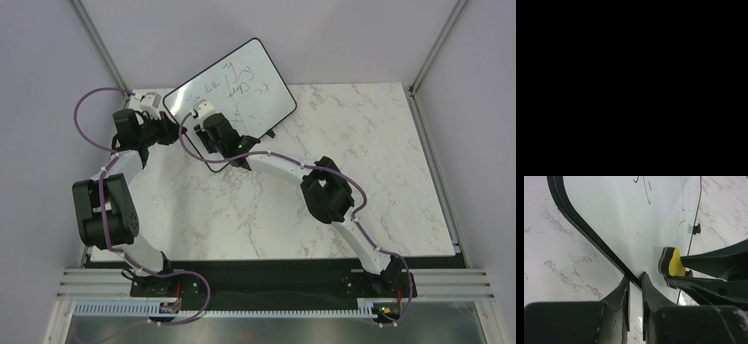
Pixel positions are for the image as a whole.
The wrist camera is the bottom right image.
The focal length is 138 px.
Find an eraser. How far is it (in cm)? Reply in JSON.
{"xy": [674, 263], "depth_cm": 19.0}
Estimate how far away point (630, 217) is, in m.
0.116
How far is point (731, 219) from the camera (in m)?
0.508
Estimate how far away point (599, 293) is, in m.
0.260
